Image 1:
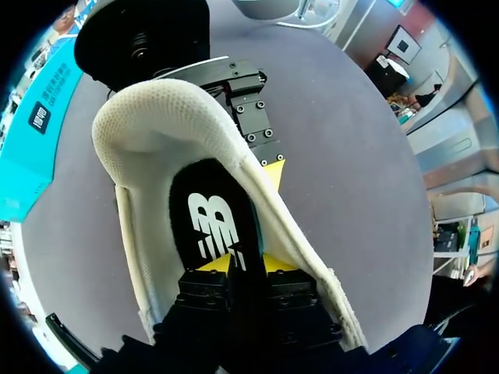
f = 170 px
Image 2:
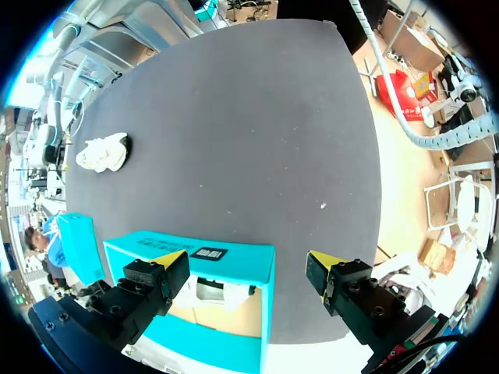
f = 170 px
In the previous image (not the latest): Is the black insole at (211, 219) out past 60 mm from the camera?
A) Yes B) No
A
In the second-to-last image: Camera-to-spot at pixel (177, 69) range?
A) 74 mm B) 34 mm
A
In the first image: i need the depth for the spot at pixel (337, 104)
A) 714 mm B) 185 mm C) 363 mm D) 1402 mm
B
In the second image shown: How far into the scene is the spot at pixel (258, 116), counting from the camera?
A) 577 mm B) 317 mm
B
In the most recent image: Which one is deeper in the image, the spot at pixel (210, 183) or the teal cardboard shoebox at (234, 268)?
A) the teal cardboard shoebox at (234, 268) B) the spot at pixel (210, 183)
B
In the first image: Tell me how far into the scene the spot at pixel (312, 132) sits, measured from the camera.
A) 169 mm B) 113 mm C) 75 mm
A
